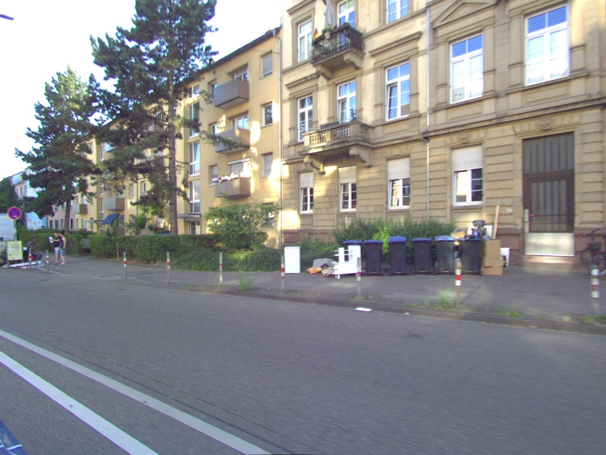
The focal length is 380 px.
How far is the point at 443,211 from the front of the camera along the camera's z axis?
1425 centimetres

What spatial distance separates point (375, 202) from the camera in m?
16.4

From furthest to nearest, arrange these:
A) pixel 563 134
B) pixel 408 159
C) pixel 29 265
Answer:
pixel 29 265, pixel 408 159, pixel 563 134

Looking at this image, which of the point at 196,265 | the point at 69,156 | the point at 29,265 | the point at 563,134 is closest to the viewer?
the point at 563,134

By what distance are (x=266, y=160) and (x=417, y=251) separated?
12239 mm

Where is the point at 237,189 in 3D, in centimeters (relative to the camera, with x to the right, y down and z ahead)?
(-376, -215, 2151)

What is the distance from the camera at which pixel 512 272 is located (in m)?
11.2

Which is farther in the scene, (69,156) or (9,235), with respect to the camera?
(69,156)

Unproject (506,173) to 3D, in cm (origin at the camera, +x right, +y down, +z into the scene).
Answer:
(665, -171, 1279)

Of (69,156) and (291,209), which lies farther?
(69,156)

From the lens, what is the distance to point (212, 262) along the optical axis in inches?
562

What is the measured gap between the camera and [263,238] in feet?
65.2

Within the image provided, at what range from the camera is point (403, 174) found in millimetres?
15811

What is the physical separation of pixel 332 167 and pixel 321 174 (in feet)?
2.27

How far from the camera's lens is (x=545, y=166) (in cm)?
1238

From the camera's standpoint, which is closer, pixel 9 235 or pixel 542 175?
pixel 542 175

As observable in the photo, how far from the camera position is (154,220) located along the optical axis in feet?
102

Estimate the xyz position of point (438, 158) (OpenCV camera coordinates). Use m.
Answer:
(5.02, -2.50, 14.35)

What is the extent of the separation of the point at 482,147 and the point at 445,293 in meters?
8.07

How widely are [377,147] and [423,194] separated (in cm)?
287

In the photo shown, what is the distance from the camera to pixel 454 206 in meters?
14.0

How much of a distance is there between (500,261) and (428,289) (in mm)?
3371

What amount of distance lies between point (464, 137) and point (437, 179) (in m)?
1.66
